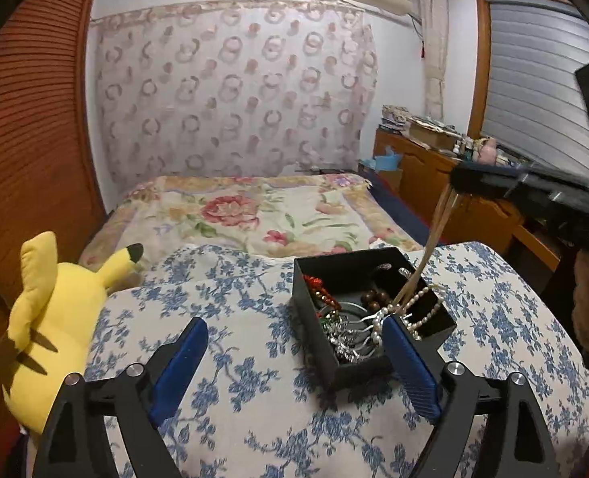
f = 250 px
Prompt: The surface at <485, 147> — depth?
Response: 1.21 meters

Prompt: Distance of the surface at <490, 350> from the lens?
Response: 0.21 meters

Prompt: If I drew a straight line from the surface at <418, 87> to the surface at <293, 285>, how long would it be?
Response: 2.47 meters

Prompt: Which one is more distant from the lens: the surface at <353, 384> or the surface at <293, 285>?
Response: The surface at <293, 285>

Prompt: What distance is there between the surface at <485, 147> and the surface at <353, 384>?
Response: 1.76 meters

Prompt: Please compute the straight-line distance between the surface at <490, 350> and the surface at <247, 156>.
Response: 2.01 meters

